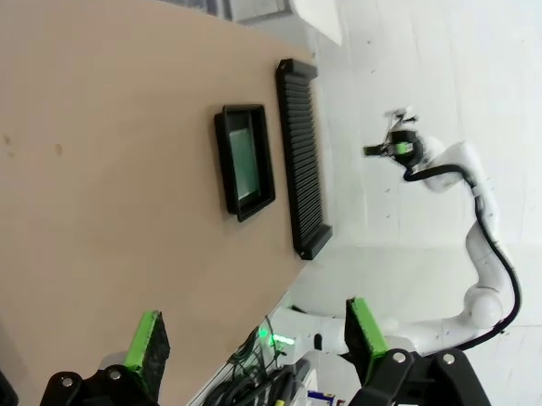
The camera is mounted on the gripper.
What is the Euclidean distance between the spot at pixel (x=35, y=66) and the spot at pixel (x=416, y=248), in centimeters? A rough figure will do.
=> 195
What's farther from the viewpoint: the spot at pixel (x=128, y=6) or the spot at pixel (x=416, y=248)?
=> spot at pixel (x=416, y=248)
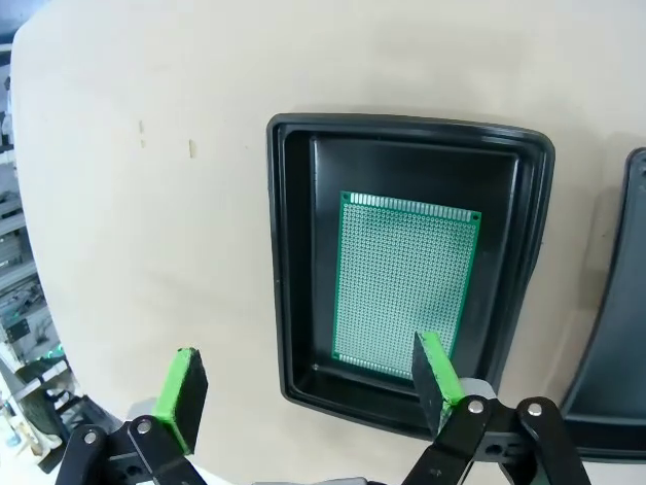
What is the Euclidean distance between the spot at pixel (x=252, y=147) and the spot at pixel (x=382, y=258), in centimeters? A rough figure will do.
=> 11
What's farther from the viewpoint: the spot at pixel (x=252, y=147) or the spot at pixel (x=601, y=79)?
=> spot at pixel (x=252, y=147)
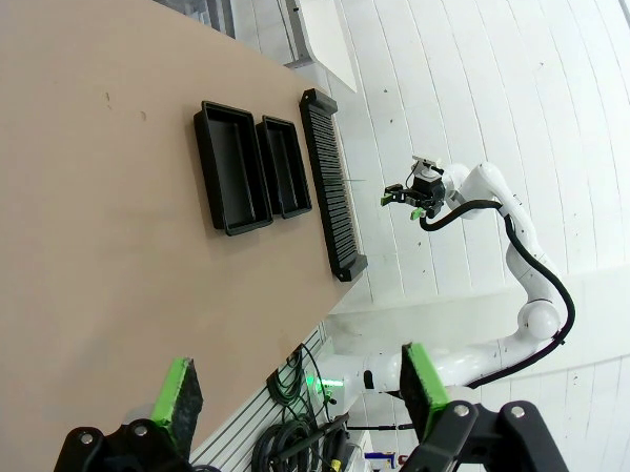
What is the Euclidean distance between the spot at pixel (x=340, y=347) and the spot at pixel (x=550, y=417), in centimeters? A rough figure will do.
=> 143
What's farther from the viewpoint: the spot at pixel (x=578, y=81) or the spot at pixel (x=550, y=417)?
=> spot at pixel (x=550, y=417)
